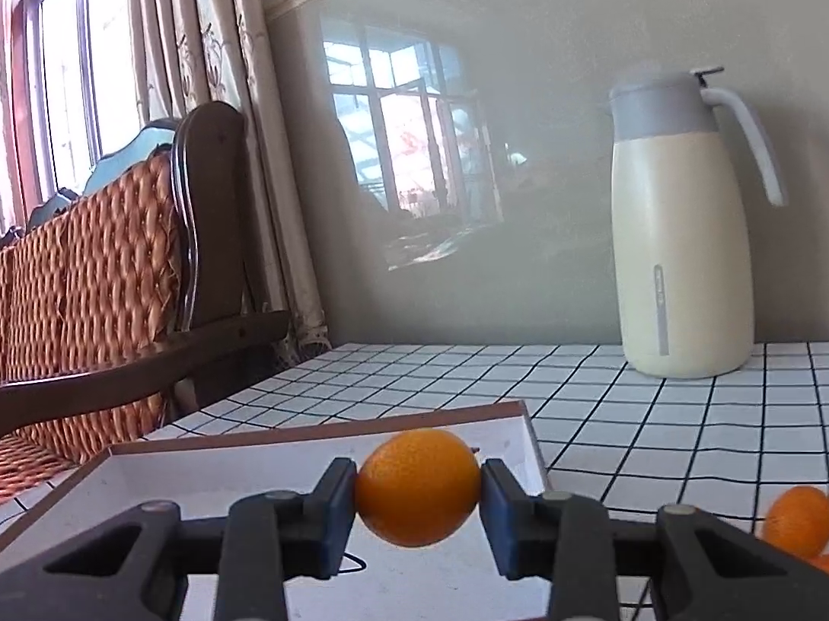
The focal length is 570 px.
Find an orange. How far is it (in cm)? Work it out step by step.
Pixel: (416, 485)
Edge pixels: (374, 533), (462, 440)
Apparent span = sqrt((462 - 374)^2 + (533 - 440)^2) = 128 px
Actual span ≈ 3.0 cm
Depth = focal length * actual span / apparent span = 570 * 3.0 / 128 = 13.4 cm
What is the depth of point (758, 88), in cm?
47.9
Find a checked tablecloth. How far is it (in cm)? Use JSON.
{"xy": [738, 421], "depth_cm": 37.8}
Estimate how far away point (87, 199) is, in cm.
96.6
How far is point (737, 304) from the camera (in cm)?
45.6
